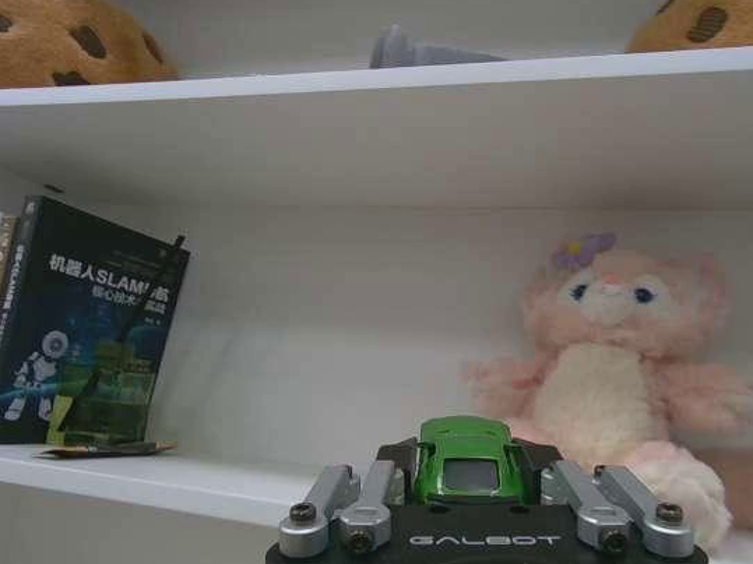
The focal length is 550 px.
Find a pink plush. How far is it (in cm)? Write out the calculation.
Location: (618, 321)
Edge pixels: (526, 296), (746, 425)
Size in pixels = sqrt((746 - 526)^2 + (425 - 296)^2) = 255 px
Physical size: about 23.3 cm
Depth = focal length * physical size / size in pixels = 550 * 23.3 / 255 = 50.3 cm
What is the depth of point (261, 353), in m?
0.682
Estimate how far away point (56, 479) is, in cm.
43.9
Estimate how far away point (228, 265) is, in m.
0.715
